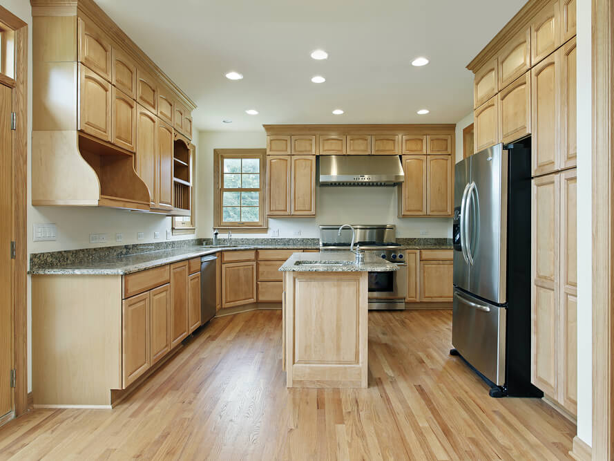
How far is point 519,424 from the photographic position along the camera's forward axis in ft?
6.78

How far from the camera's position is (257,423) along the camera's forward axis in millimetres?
2098

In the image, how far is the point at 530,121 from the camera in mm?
2317

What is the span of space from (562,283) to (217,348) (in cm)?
287

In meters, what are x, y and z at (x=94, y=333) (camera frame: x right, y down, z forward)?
(-1.36, 0.66, 2.32)

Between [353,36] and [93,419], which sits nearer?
[93,419]

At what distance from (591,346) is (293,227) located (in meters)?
4.28

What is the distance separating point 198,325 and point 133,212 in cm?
135

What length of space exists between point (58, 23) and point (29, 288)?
170 cm

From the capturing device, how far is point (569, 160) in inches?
77.5

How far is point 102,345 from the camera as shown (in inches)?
91.4

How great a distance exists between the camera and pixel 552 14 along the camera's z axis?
2.14 m

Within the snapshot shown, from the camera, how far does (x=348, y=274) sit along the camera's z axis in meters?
2.60

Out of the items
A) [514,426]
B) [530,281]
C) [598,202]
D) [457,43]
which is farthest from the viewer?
[457,43]

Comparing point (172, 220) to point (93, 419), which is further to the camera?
point (172, 220)

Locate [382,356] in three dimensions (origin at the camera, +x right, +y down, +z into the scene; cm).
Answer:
(69, 114, 321)

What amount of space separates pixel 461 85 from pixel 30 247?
4.01 metres

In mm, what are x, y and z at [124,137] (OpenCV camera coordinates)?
(-1451, -744, 2876)

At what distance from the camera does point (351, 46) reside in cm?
291

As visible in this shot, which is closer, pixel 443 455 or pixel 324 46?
pixel 443 455

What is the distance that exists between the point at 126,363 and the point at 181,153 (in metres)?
2.70

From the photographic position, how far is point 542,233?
88.4 inches

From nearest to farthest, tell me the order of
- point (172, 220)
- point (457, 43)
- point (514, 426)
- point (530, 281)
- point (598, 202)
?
1. point (598, 202)
2. point (514, 426)
3. point (530, 281)
4. point (457, 43)
5. point (172, 220)
